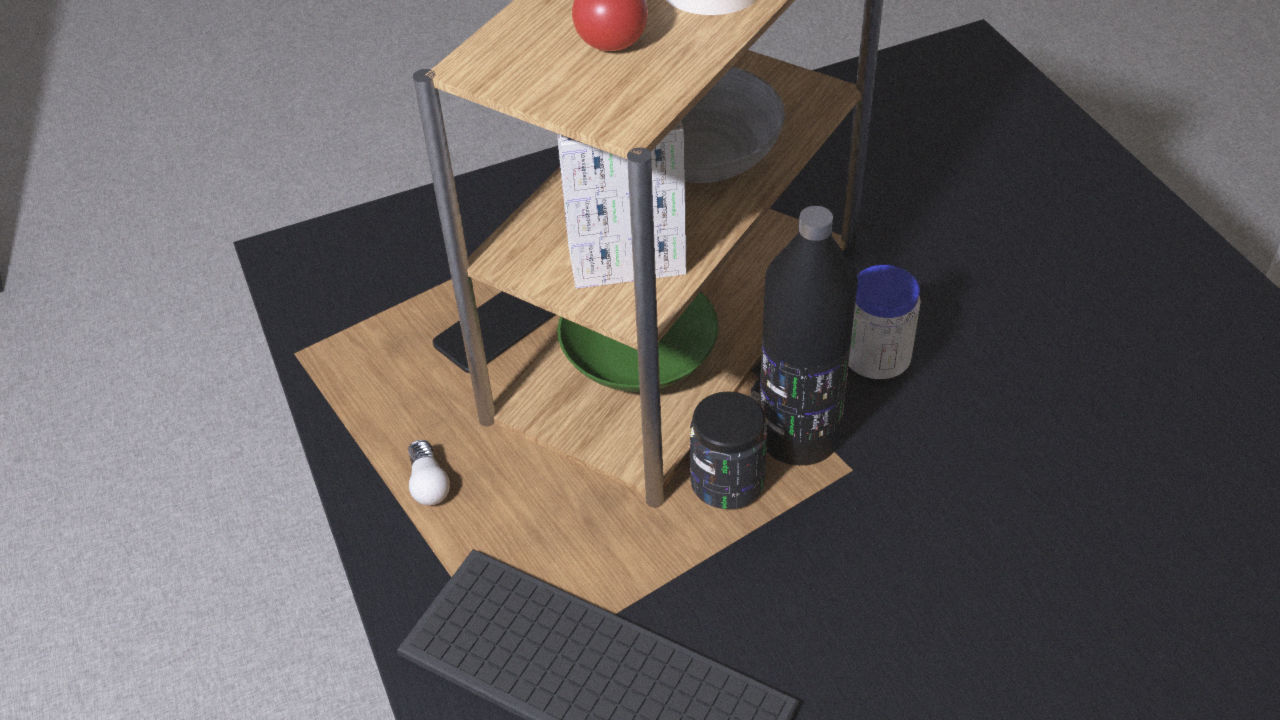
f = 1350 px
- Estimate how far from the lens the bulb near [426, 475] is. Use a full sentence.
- The distance between the lens and the bulb near [426, 475] is 1.39 m.
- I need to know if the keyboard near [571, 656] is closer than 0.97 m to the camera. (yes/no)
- no
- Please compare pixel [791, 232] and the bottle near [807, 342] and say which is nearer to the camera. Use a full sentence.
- In the depth comparison of pixel [791, 232] and the bottle near [807, 342], the closer one is the bottle near [807, 342].
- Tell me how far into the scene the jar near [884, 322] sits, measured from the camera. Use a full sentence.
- The jar near [884, 322] has a depth from the camera of 1.44 m.
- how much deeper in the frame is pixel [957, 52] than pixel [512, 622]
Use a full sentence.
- The depth gap between pixel [512, 622] and the farther pixel [957, 52] is 0.62 m.
